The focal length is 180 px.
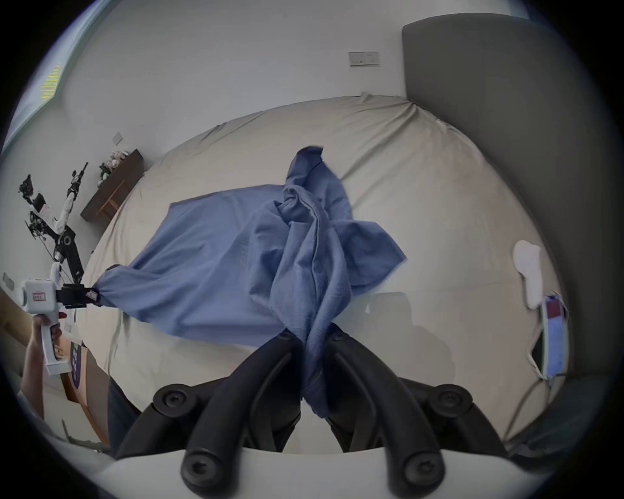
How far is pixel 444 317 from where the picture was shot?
19.7cm

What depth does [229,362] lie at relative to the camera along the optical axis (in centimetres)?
21.7

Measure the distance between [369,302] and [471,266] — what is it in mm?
181

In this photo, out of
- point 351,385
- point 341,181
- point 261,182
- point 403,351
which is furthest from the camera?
point 261,182

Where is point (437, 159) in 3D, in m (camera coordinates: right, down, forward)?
(0.331, -0.240, 0.376)

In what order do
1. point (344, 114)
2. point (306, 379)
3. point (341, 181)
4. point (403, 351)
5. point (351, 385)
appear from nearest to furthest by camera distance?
1. point (351, 385)
2. point (306, 379)
3. point (403, 351)
4. point (341, 181)
5. point (344, 114)

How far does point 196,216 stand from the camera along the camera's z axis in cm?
39.9

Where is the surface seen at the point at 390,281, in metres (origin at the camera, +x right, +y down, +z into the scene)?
(0.109, 0.044, 0.242)

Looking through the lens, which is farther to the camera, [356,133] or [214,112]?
[214,112]

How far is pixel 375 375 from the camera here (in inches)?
2.22

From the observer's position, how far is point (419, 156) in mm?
392

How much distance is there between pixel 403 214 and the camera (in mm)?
300

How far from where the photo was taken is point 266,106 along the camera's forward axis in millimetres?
947

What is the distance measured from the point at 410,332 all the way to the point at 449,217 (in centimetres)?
22.1

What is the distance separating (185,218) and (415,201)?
0.525m

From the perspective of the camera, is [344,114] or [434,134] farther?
[344,114]

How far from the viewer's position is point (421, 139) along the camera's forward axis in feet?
1.452

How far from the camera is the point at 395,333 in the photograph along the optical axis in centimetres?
20.3

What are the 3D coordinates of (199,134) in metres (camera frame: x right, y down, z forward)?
(-0.863, -0.879, 1.064)

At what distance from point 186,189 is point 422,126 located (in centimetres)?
89.3

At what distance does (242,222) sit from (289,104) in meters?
1.056

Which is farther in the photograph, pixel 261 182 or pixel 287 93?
pixel 287 93

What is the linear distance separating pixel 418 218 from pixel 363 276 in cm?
16.1
